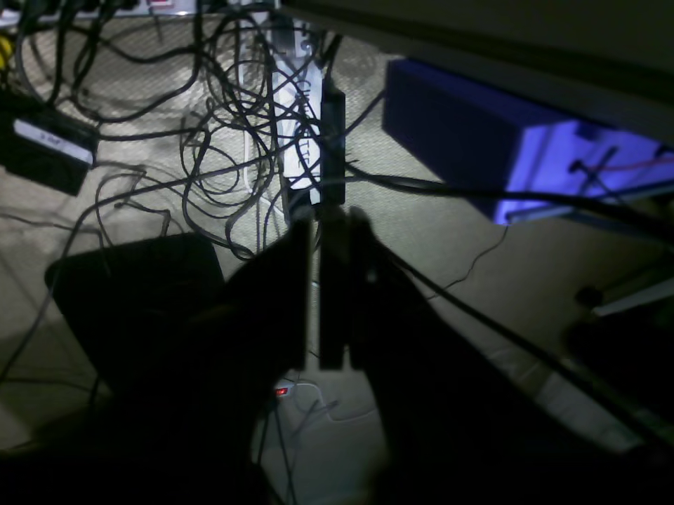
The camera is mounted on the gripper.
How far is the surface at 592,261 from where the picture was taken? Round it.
approximately 127 cm
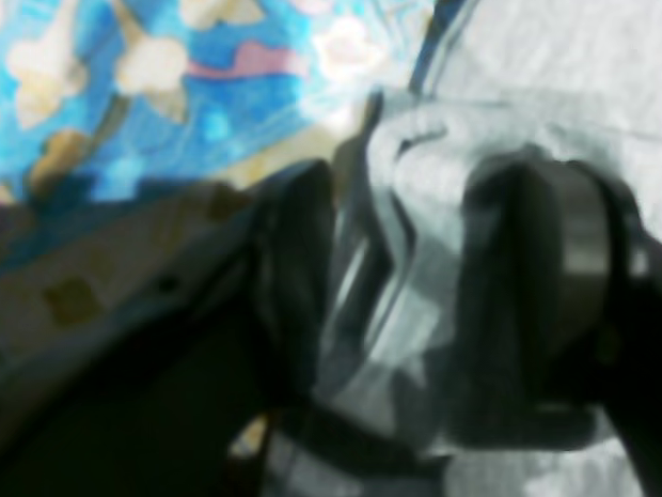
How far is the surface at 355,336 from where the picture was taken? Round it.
approximately 11 cm
